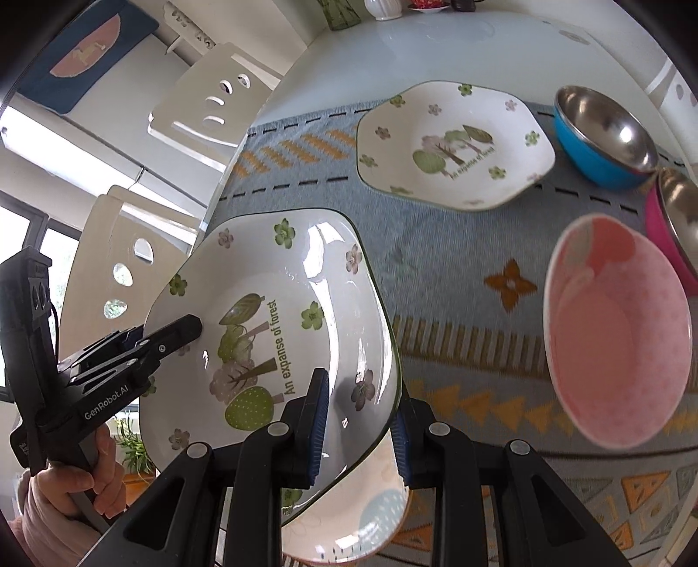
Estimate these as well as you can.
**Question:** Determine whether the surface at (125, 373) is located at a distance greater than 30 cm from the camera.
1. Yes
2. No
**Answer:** 2

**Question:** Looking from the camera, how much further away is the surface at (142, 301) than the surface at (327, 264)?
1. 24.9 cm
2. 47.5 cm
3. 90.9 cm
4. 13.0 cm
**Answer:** 1

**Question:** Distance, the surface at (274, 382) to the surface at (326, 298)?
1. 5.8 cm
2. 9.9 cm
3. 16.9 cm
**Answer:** 1

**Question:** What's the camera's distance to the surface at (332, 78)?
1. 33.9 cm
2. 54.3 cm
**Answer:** 1

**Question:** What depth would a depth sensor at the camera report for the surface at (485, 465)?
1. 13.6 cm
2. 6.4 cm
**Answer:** 2

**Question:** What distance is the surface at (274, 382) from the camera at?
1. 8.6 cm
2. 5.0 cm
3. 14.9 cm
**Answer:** 3

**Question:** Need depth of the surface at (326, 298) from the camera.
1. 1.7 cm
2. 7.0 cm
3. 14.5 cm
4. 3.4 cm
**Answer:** 3

